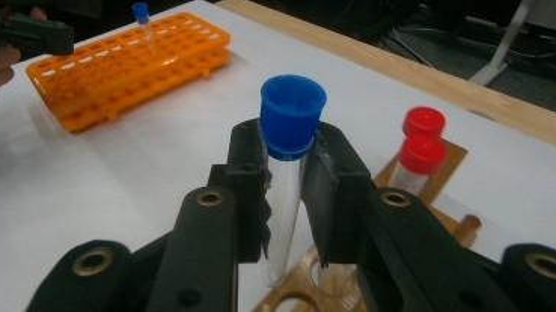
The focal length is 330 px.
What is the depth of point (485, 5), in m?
1.779
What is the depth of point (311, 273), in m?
0.166
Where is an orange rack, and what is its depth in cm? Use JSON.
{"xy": [116, 73], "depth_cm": 39.4}
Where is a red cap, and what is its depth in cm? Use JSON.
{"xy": [424, 149], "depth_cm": 16.3}
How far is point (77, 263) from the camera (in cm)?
5.4
